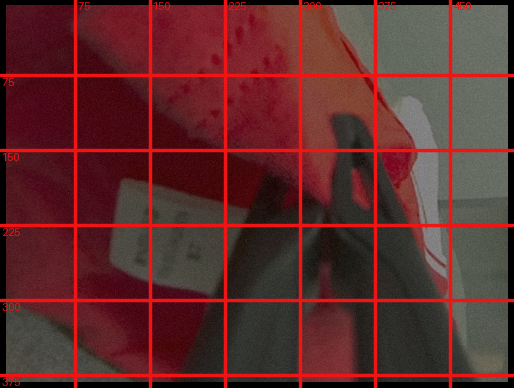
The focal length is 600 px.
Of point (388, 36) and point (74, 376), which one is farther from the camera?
Point (388, 36).
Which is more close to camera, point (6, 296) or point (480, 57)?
Point (6, 296).
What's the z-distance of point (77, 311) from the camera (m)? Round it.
Roughly 0.14 m.
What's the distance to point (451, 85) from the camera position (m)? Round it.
Roughly 0.75 m.
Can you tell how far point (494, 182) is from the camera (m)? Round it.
Roughly 0.86 m.
